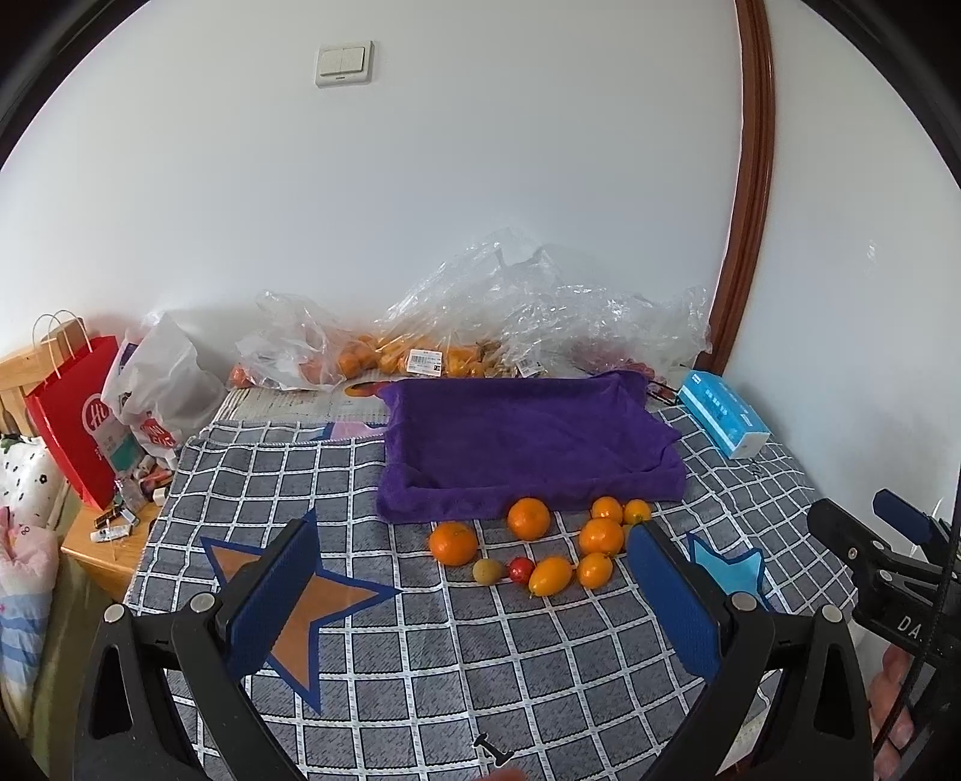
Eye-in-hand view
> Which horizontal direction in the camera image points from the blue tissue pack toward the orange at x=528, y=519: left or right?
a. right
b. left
b.
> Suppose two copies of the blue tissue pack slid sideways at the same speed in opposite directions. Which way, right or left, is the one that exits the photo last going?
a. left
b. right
a.
